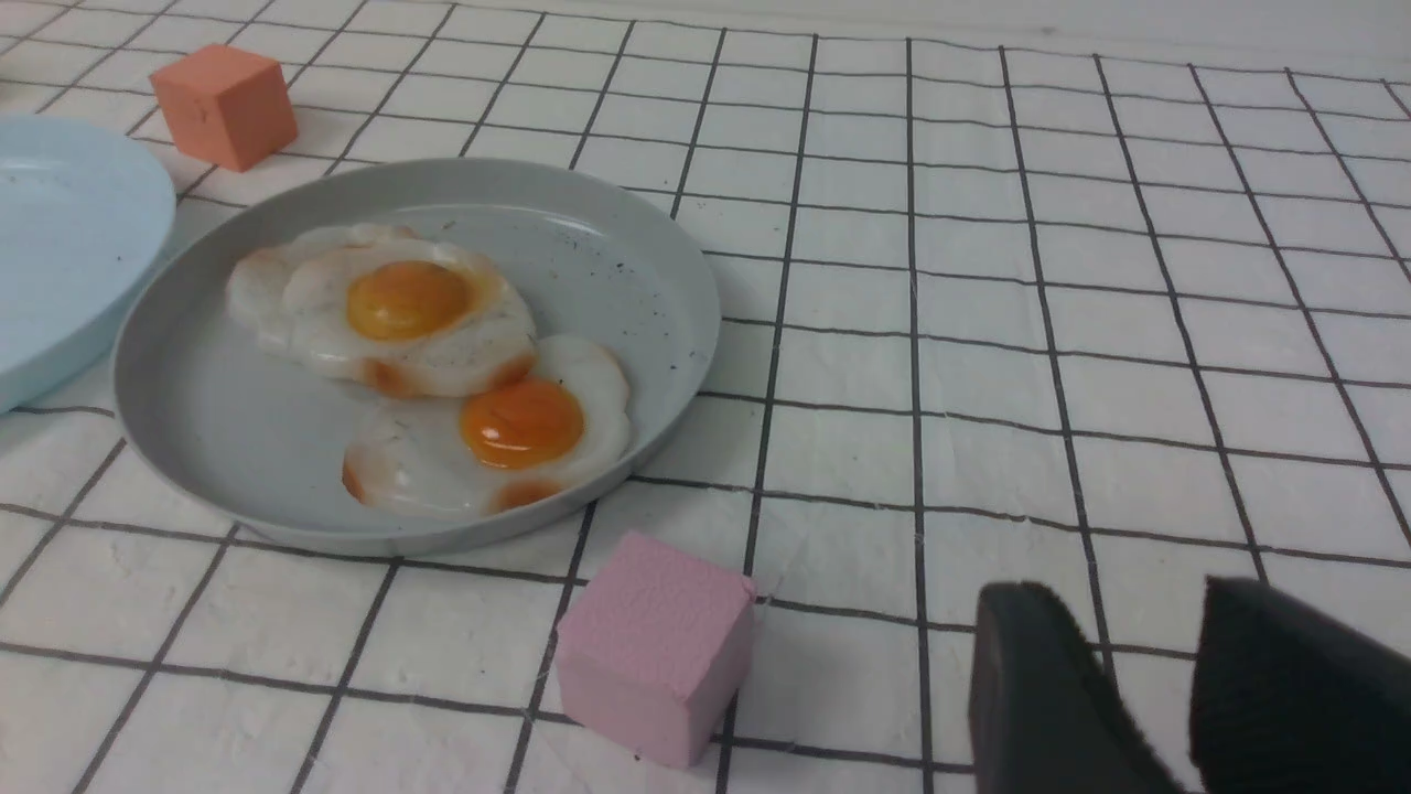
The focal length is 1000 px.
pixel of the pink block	(657, 645)
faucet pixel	not in view
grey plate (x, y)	(650, 276)
